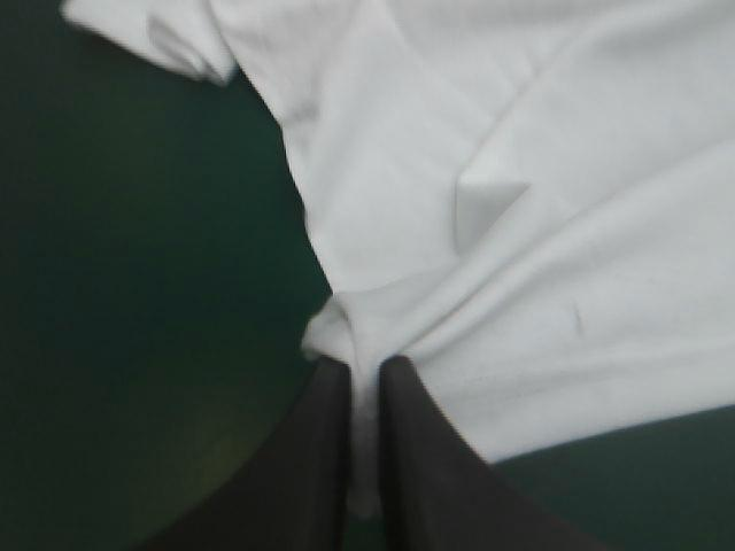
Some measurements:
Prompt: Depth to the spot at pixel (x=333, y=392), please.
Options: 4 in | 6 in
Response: 4 in

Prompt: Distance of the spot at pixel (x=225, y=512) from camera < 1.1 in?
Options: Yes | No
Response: No

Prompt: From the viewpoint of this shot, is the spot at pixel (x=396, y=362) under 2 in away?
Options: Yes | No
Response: No

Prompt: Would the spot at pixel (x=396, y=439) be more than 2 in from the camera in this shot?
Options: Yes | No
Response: Yes

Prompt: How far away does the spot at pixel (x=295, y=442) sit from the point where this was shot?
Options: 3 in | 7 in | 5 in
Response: 3 in

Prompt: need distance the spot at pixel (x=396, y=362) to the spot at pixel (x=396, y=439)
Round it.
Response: 1 in

